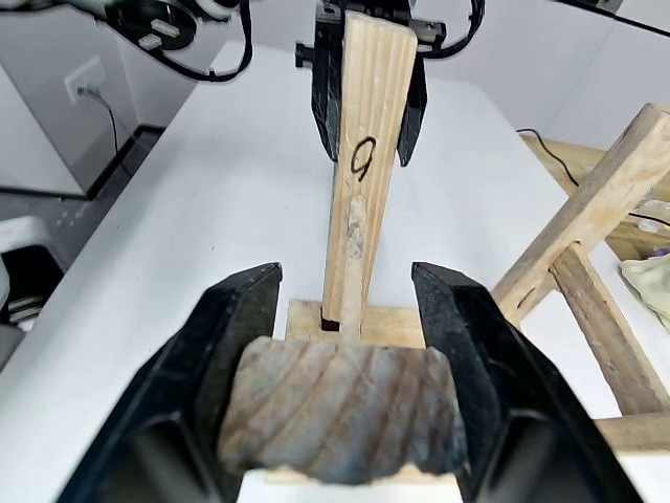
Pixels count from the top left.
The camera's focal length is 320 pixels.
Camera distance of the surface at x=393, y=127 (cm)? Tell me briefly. In camera coordinates, the surface at x=393, y=127 has a depth of 16.8cm.
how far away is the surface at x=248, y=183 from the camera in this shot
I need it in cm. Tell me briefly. Relative to the camera, the surface at x=248, y=183 sits at a depth of 44.1cm.
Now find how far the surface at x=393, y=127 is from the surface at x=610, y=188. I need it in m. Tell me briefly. Measured in 3D, the distance from the surface at x=610, y=188 to the surface at x=393, y=127 is 0.125m.
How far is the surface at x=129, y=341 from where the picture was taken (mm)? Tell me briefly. The z-distance from the camera to the surface at x=129, y=341 is 273mm.
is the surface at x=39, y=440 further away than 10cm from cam yes
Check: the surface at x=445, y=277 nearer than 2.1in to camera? no
